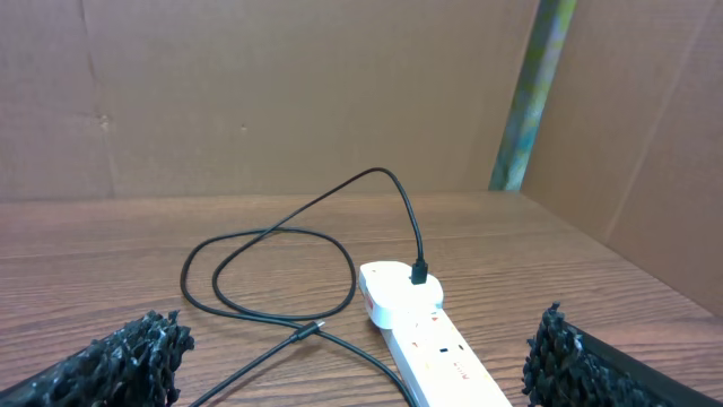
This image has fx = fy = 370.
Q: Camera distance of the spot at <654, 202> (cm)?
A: Roughly 48.2 centimetres
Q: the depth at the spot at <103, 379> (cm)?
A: Roughly 6.8 centimetres
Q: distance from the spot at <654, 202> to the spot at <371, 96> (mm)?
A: Roughly 425 millimetres
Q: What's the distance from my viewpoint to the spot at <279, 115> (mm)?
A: Roughly 570 millimetres
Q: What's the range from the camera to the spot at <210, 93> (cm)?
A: Roughly 53.4 centimetres
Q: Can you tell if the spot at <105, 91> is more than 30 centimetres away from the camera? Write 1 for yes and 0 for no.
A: 1
